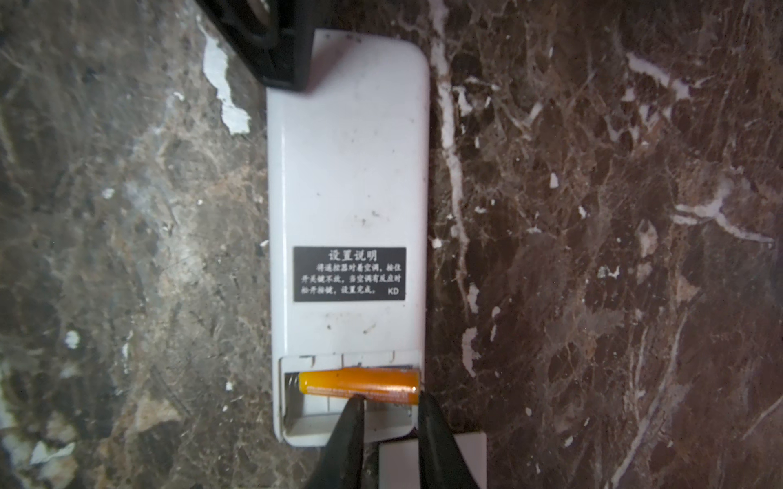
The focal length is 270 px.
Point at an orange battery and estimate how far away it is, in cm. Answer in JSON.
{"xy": [381, 384], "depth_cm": 9.3}
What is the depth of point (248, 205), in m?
0.10
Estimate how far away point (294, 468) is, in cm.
11.2
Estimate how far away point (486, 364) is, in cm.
12.4
